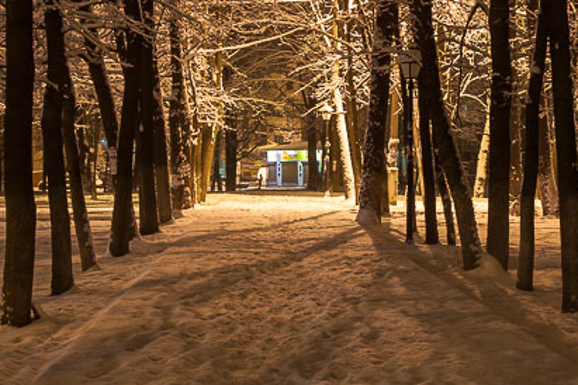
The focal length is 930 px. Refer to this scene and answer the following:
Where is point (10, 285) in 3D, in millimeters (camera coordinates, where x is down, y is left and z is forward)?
(1018, 3026, 10208)

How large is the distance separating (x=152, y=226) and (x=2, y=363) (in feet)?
41.5

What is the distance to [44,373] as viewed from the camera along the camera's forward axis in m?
7.64

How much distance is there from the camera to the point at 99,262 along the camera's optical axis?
1677cm

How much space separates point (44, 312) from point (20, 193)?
5.70 ft

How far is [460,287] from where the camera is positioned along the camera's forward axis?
1204 cm

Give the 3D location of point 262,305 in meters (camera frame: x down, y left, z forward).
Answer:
(1.36, 0.32, 11.17)

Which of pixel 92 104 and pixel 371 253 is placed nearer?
pixel 371 253

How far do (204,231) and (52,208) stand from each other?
9145 millimetres

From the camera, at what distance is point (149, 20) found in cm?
1874

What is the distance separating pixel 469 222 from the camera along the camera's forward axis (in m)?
13.7

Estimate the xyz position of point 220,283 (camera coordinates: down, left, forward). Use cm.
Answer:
(124, 94, 1280)

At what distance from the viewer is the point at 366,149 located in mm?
22929

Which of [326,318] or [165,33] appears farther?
[165,33]

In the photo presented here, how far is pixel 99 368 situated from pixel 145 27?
30.7 ft

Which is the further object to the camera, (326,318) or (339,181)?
(339,181)

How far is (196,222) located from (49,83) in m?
12.4

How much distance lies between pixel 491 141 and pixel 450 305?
15.2ft

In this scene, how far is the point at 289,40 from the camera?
33.0m

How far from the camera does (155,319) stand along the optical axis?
9.96 meters

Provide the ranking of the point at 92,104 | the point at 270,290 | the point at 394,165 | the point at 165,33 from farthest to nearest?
1. the point at 92,104
2. the point at 394,165
3. the point at 165,33
4. the point at 270,290

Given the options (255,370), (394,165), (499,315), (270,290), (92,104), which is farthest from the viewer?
(92,104)

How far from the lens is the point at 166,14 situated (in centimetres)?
1911
